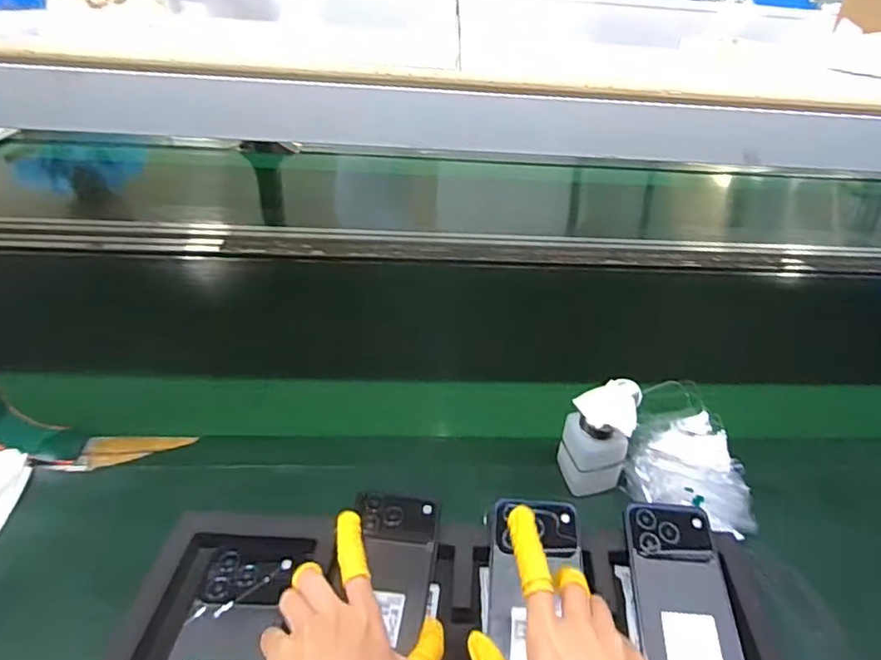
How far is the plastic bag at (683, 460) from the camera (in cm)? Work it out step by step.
Edges: (645, 390), (755, 533)
Physical size ≈ 19.9 cm
Apparent size = sqrt((755 - 645)^2 + (533 - 390)^2) = 180 px
Focal length ≈ 550 px
Depth = focal length * physical size / apparent size = 550 * 19.9 / 180 = 60.8 cm
